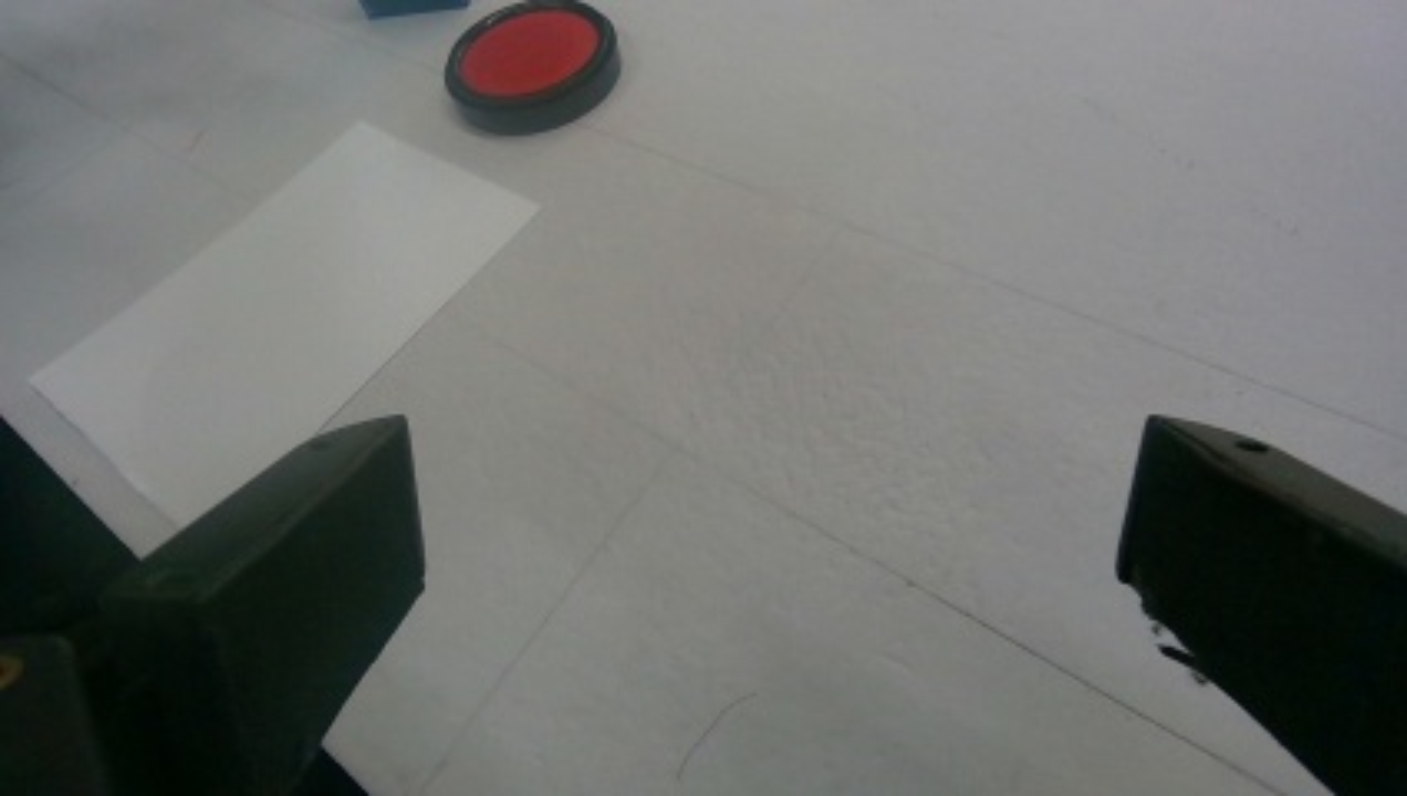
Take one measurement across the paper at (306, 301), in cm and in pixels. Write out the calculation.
Actual size ≈ 14.8 cm
Edge pixels: (106, 457), (470, 174)
Size in pixels = √((470 − 106)² + (457 − 174)²) = 461 px
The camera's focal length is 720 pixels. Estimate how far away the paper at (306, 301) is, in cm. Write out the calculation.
Distance = focal length × actual size ÷ size in pixels = 720 × 14.8 ÷ 461 = 23.1 cm
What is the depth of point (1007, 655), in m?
0.158
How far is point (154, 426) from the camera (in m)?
0.225
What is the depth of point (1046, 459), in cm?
17.9
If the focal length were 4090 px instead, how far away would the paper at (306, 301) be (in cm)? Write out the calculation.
Distance = focal length × actual size ÷ size in pixels = 4090 × 14.8 ÷ 461 = 131.3 cm
